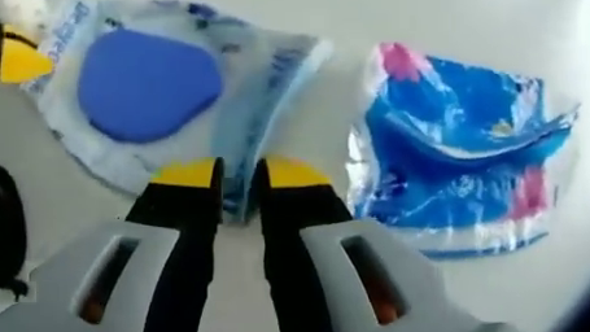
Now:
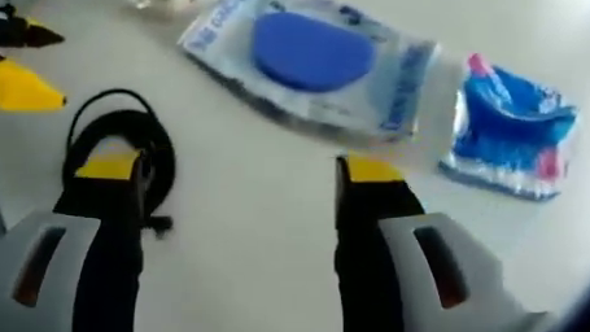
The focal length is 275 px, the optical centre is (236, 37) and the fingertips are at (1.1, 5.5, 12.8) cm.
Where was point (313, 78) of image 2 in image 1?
[135, 123]
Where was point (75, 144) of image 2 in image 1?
out of view
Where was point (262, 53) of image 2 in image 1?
[84, 93]
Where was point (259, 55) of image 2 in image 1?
[82, 95]
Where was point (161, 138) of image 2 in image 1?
[14, 199]
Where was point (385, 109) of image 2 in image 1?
[232, 166]
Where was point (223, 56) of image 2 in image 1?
[56, 99]
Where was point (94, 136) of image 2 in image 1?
out of view
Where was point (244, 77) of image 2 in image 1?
[66, 127]
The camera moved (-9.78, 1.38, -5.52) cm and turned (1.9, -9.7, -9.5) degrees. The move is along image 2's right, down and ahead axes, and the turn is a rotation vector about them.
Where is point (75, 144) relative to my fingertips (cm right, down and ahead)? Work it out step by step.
In image 1: out of view, so can't triangulate
Depth by eye ≈ 19.9 cm
Right of the camera ≈ -14.1 cm
Down from the camera ≈ 9.5 cm
Offset = (right, down, depth) - fingertips = (-14.1, 9.5, 19.9) - (1.1, 5.5, 12.8) = (-15.2, 4.0, 7.1) cm
Would closing now pinch that exact spot? no
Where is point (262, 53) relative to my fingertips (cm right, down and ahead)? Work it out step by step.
In image 1: (84, 93)
Lens distortion: too large to triangulate
Depth by eye ≈ 22.8 cm
Right of the camera = (x - centre x) · depth / focal length = (262 - 236) · 22.8 / 275 = 2.2 cm
Down from the camera = (y - centre y) · depth / focal length = (53 - 37) · 22.8 / 275 = 1.3 cm
Offset = (right, down, depth) - fingertips = (2.2, 1.3, 22.8) - (1.1, 5.5, 12.8) = (1.1, -4.2, 10.0) cm
Would closing now pinch that exact spot? no
